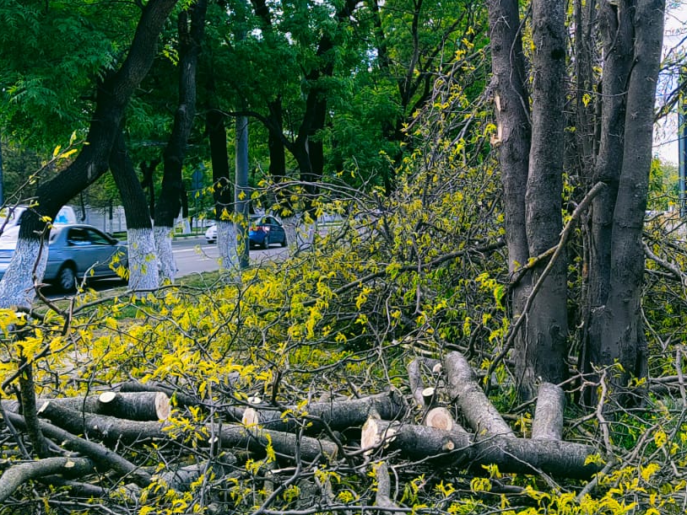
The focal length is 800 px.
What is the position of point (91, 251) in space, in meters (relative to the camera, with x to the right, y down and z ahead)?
(-5.30, -0.18, 18.31)

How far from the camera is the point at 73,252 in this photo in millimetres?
17685

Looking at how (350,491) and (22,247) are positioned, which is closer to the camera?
(350,491)

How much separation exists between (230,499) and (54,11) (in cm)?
857

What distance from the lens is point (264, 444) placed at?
353 centimetres

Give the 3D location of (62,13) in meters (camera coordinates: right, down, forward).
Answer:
(-3.46, -3.08, 10.44)

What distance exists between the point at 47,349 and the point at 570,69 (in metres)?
3.96

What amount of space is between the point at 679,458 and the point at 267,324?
9.22 ft

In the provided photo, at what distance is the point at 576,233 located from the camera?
516 centimetres

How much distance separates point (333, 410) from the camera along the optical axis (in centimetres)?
374

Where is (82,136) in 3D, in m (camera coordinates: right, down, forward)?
(-3.27, -1.58, 10.78)

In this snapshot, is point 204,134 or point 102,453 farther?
point 204,134

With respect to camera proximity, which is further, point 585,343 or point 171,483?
point 585,343

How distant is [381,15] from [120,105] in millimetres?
9145

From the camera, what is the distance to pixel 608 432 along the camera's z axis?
411 centimetres

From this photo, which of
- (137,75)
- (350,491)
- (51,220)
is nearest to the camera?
(350,491)

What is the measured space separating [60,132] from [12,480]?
29.1 feet

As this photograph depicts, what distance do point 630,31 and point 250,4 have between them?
1319cm

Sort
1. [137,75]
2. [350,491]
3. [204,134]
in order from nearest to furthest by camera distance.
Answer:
[350,491], [137,75], [204,134]

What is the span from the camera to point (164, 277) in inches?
509

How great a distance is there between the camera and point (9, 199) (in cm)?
360

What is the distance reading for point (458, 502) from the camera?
10.7 feet

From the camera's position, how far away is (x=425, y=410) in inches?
163
